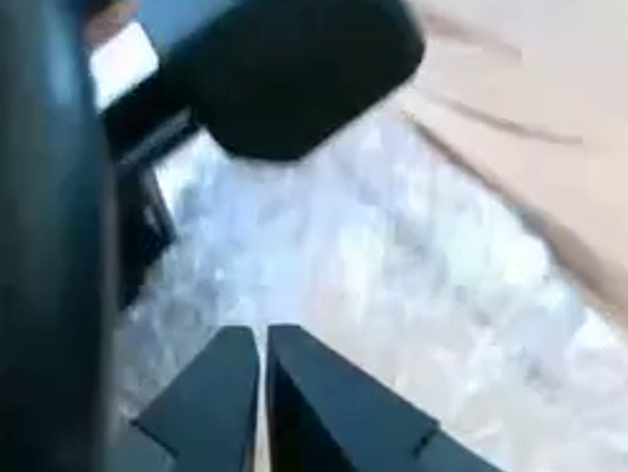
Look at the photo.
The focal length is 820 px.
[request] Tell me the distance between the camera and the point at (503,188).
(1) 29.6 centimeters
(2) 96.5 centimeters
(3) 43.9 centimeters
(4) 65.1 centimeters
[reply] 1
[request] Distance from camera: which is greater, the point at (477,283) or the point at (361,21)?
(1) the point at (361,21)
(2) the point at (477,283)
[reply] 2
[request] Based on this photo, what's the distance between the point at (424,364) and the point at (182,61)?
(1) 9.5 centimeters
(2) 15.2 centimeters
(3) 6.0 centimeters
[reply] 2
